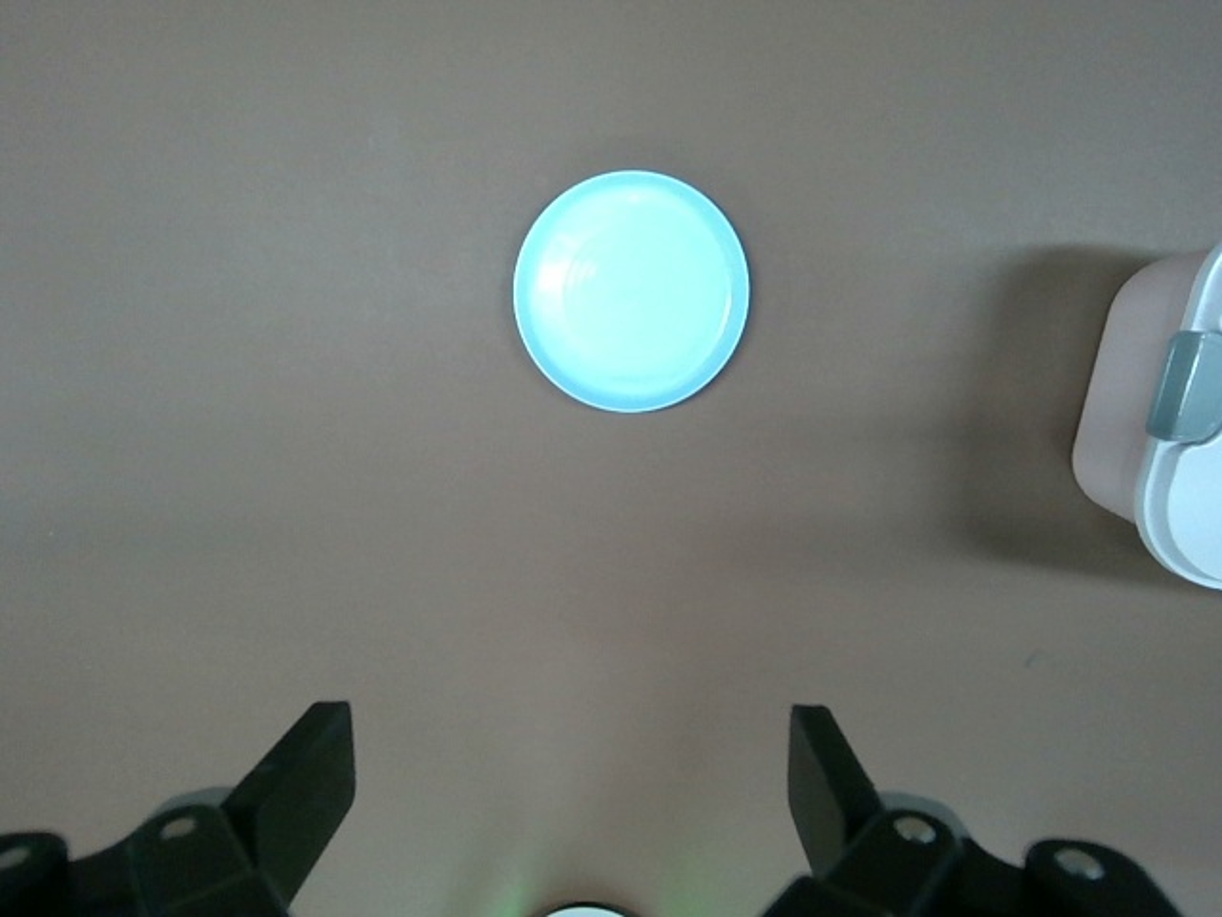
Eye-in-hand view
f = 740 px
[request] I'm about to grab the blue plate. How wide is it?
1: 9.0 cm
2: 4.4 cm
3: 18.3 cm
[reply] 3
[request] distance from camera to the blue plate?
1: 33.5 cm
2: 19.2 cm
3: 58.3 cm
[reply] 3
